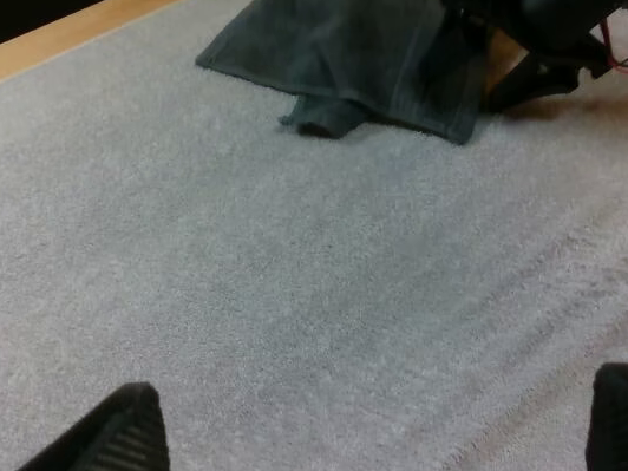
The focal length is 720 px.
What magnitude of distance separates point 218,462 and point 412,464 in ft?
0.349

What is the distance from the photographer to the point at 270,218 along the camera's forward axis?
20.15 inches

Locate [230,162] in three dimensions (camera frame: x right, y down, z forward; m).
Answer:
(-0.063, -0.056, 0.550)

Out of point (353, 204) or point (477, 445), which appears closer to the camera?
point (477, 445)

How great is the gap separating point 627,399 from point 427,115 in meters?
0.492

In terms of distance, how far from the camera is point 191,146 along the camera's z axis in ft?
1.843

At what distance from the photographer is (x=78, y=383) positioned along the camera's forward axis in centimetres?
43.3

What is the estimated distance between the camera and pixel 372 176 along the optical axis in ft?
1.763

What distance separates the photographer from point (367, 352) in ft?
1.441

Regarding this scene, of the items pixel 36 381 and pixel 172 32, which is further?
pixel 172 32

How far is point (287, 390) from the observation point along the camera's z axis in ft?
1.393

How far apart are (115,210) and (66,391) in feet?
0.466

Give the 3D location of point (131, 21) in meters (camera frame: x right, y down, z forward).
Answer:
(-0.166, -0.195, 0.671)

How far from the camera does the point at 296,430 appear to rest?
0.408 meters

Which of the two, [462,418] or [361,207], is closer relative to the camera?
[462,418]

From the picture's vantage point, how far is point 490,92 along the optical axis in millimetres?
588

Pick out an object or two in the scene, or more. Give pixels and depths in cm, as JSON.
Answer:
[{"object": "crumpled towel", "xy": [353, 34], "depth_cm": 58.9}]

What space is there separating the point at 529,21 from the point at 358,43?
0.144m
